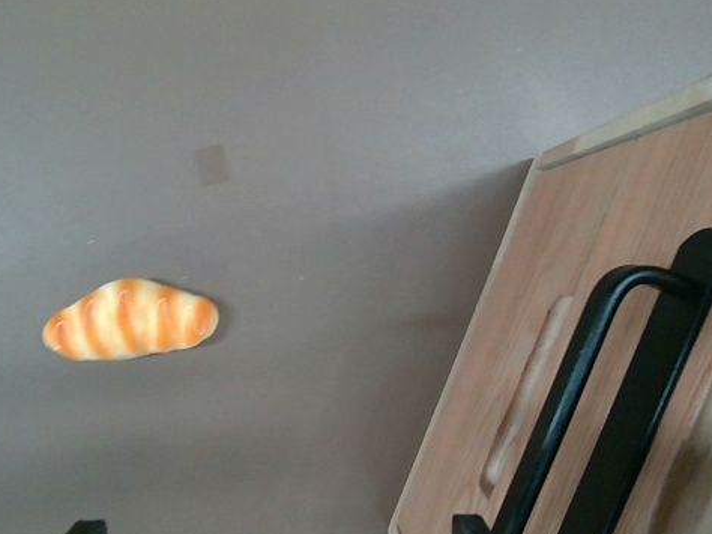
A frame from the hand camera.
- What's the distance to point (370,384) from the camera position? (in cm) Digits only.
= 48.1
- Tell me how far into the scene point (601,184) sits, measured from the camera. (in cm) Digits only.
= 34.8
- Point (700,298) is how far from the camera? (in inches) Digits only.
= 8.5
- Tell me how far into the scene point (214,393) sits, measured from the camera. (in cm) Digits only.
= 47.4
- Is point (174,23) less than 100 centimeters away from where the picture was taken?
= yes
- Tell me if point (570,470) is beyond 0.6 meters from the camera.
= no
